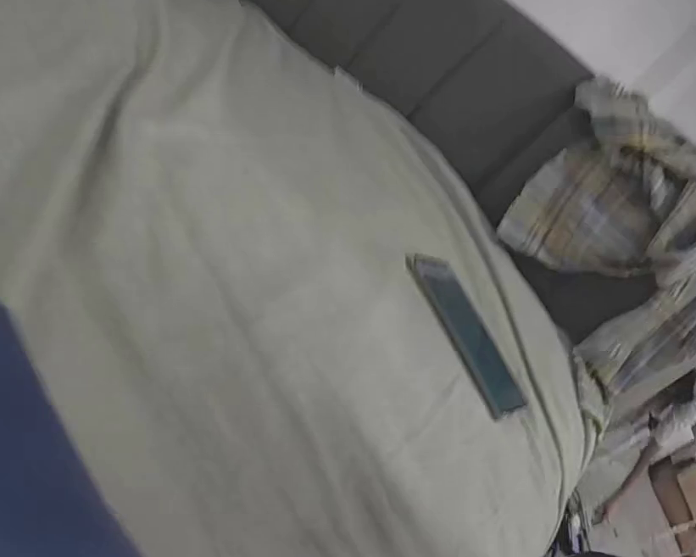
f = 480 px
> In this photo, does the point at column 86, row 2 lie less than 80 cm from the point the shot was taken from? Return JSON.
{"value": true}
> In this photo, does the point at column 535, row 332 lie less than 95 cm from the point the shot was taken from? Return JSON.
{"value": true}
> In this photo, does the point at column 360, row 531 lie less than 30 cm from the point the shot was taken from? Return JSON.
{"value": true}
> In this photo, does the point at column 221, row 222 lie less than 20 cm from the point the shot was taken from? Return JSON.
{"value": false}
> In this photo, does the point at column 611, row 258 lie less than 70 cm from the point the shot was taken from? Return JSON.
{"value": true}
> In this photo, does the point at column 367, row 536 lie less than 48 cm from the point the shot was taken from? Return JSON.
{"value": true}
